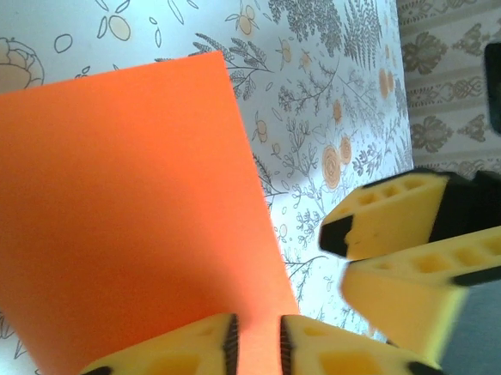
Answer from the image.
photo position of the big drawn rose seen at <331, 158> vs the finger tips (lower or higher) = higher
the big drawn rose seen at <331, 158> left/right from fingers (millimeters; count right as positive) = 66
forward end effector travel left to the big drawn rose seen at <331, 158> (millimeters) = 216
